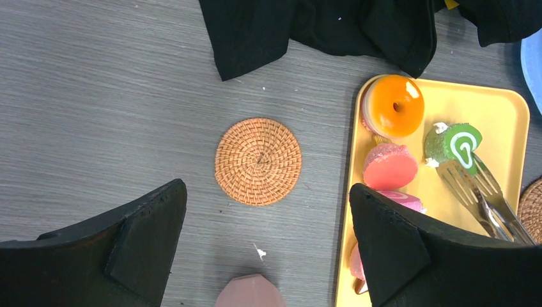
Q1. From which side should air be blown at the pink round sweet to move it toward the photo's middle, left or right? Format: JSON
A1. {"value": "right"}

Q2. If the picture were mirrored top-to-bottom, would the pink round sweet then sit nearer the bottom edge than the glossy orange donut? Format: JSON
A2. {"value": "no"}

